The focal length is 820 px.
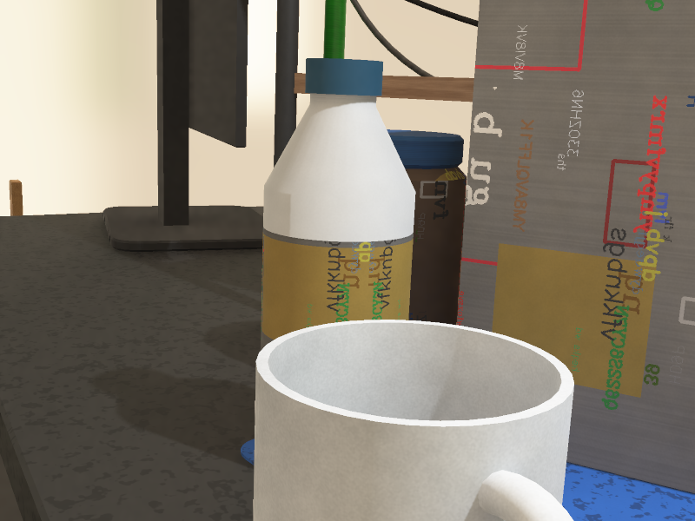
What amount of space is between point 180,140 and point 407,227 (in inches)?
21.54

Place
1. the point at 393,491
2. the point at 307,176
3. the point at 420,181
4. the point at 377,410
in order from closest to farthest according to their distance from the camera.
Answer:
the point at 393,491
the point at 377,410
the point at 307,176
the point at 420,181

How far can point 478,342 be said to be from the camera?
0.242m

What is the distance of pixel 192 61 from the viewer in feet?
2.605

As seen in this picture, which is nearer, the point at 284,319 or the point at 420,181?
the point at 284,319

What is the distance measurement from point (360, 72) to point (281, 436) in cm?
16.2

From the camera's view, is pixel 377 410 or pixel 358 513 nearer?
pixel 358 513

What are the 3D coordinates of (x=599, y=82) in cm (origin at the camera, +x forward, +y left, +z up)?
(31.9, -9.8, 6.9)

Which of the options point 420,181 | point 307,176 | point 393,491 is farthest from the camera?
point 420,181

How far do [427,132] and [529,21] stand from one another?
0.104 m

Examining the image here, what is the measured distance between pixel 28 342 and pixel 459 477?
37.5 centimetres

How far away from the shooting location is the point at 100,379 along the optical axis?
430 millimetres

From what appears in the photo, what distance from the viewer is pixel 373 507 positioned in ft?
0.583

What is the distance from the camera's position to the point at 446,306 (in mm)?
404

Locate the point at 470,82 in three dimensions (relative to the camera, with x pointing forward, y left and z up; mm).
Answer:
(448, -67, 97)

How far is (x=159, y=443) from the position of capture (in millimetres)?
358

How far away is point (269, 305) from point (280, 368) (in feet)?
0.325

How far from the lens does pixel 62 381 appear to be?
425 millimetres

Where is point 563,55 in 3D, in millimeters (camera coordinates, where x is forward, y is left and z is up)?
(324, -85, 81)

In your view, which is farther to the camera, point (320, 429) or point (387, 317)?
point (387, 317)

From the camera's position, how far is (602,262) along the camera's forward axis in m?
0.330

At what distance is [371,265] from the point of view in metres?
0.308

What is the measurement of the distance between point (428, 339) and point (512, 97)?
0.134m
